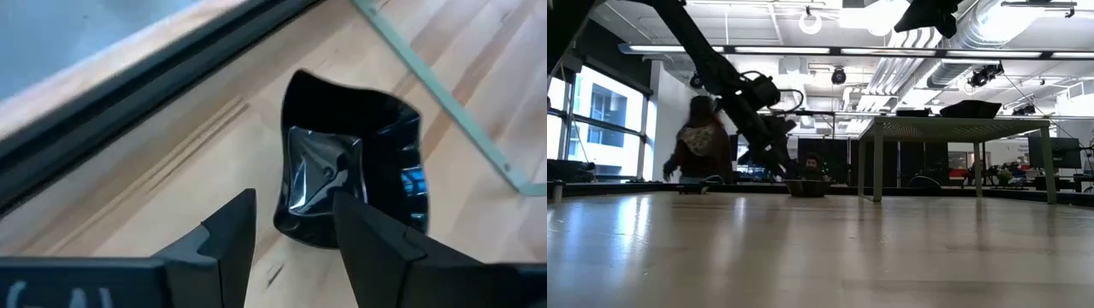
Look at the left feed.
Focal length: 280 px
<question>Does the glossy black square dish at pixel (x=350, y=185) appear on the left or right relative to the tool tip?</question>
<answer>Right</answer>
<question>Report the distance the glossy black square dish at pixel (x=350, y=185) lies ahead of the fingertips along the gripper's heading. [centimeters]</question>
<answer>About 6.5 centimeters</answer>
